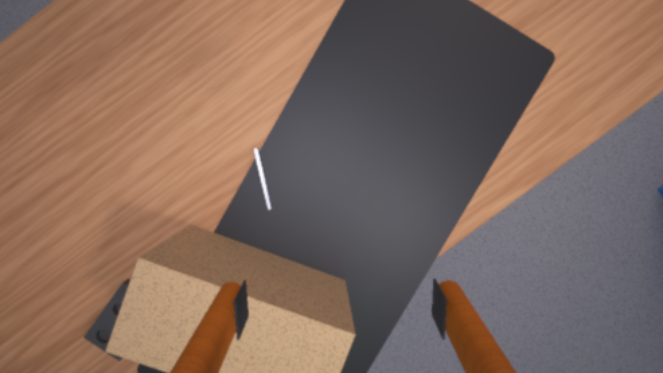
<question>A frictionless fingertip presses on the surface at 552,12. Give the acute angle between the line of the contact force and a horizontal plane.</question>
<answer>90°</answer>
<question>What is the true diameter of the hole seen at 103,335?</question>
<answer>2.0 cm</answer>
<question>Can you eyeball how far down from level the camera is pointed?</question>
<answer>83°</answer>
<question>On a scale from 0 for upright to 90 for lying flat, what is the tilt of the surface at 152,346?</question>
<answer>90°</answer>
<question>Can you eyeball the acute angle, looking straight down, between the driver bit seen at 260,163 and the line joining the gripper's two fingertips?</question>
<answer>79°</answer>
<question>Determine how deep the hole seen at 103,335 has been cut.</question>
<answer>0.6 cm</answer>
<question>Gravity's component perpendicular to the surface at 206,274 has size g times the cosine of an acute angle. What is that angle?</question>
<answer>89°</answer>
